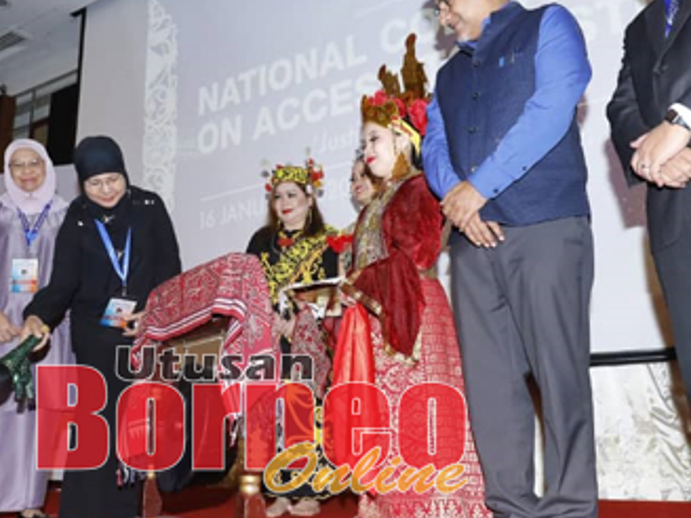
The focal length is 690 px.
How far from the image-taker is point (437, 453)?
209 cm

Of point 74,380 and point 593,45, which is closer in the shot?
point 74,380

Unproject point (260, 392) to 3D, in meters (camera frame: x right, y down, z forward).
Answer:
(-0.25, 0.38, 1.96)

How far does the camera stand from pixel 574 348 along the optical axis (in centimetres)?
173

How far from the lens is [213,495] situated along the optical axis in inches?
151

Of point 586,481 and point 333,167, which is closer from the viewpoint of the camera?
point 586,481

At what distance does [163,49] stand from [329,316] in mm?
3353

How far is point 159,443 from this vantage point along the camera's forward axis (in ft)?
7.86

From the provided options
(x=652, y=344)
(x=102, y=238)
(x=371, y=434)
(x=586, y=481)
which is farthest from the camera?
(x=652, y=344)

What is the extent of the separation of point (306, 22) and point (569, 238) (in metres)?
3.04

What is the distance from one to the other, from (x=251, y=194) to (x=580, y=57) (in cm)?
278

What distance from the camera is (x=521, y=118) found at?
5.87ft

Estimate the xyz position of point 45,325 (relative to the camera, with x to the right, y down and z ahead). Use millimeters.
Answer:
(-1091, 241, 2447)

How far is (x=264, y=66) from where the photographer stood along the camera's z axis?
4477 millimetres

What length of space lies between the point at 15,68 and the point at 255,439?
19.6 feet

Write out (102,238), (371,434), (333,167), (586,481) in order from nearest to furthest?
(586,481)
(371,434)
(102,238)
(333,167)

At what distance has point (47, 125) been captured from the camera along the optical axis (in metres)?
6.44

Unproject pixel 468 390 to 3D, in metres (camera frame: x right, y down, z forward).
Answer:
(0.33, 0.36, 1.90)

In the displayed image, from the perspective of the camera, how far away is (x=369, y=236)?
7.67ft

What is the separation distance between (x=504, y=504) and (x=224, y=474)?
1.95 metres

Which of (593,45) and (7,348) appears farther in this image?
(593,45)

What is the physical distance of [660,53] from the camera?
5.46 ft

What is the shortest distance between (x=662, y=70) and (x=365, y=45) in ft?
8.52
